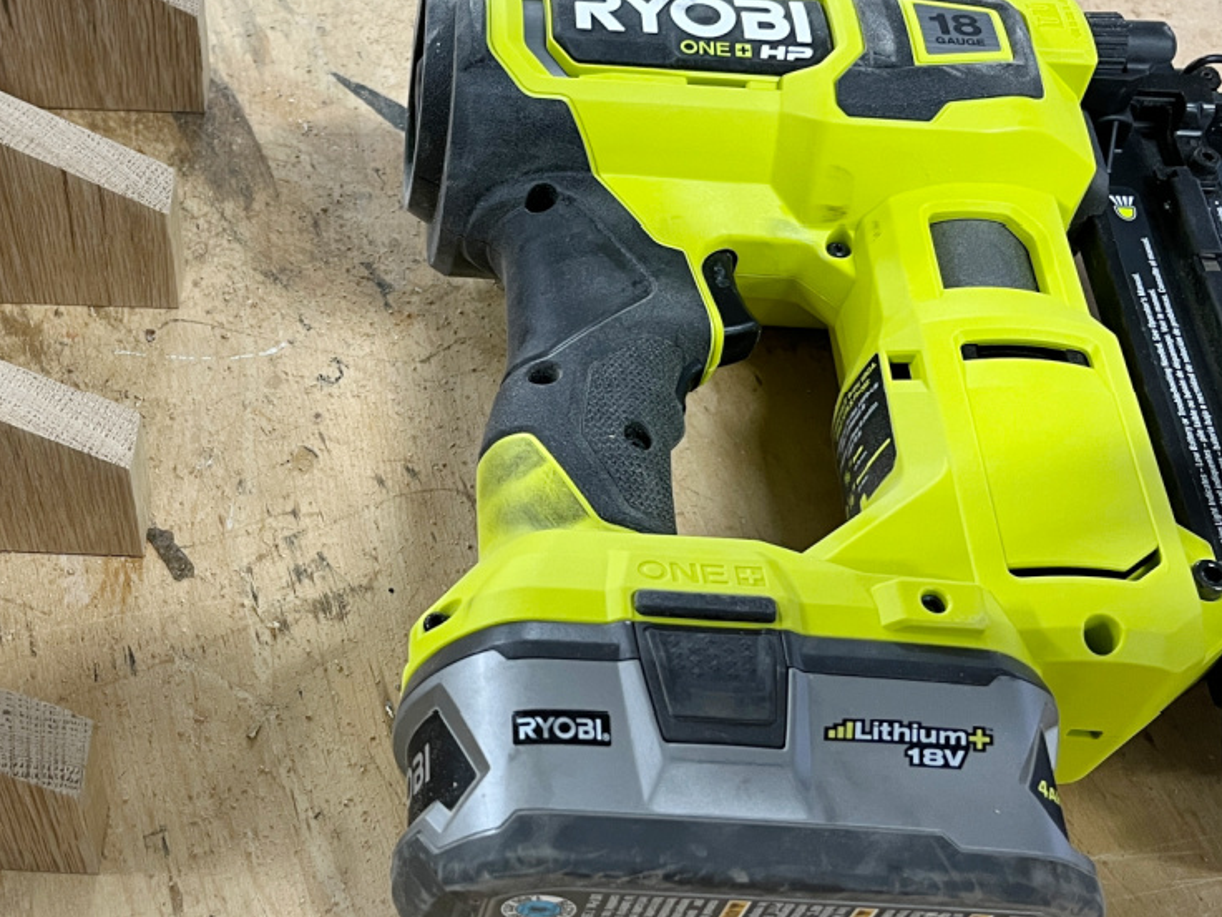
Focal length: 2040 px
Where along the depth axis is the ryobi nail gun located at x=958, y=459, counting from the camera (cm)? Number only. 39
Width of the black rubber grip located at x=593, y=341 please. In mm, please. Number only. 43
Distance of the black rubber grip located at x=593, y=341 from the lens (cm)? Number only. 42
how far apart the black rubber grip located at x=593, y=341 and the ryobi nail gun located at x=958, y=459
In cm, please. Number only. 8
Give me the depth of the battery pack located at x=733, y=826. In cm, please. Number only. 35
